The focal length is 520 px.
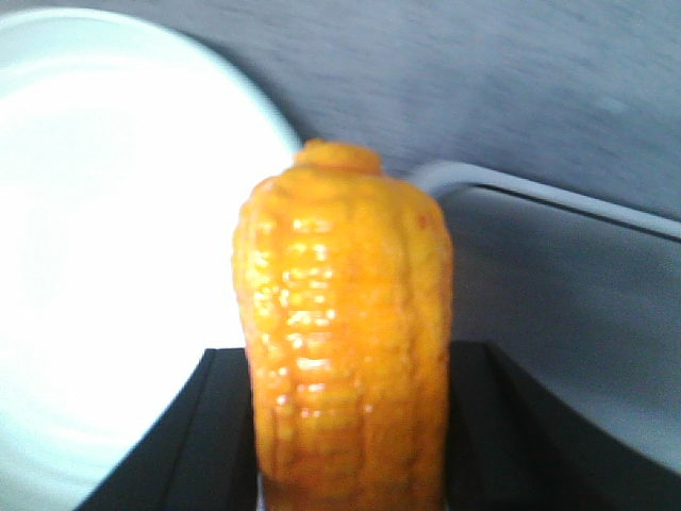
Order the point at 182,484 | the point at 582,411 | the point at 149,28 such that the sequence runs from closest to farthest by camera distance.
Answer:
the point at 182,484 < the point at 582,411 < the point at 149,28

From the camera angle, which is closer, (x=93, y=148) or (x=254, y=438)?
(x=254, y=438)

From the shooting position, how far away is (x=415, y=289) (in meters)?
0.091

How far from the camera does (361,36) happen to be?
218mm

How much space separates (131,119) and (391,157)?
0.355ft

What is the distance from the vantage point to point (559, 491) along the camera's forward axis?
2.93 inches

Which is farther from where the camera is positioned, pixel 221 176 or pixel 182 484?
pixel 221 176

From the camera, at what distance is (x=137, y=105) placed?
21.7cm

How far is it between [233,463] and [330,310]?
1.07 inches

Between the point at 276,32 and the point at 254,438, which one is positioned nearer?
the point at 254,438

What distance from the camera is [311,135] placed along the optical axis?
8.54 inches

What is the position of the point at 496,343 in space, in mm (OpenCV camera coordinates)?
(53, 34, 176)

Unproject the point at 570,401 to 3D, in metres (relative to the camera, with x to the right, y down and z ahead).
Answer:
(0.077, 0.052, 0.173)

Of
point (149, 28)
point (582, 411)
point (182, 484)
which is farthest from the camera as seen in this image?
point (149, 28)

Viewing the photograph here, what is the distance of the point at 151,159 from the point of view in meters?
0.217

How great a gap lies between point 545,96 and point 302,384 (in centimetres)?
17.2

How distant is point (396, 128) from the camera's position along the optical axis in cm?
21.4

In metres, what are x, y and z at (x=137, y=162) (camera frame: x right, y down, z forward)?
(-0.082, -0.033, 0.218)

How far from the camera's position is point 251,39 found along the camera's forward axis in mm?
222

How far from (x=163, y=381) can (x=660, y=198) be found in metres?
0.204

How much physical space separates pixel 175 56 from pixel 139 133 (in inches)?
1.37

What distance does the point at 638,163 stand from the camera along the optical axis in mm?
204

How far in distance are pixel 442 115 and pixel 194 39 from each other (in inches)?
4.29
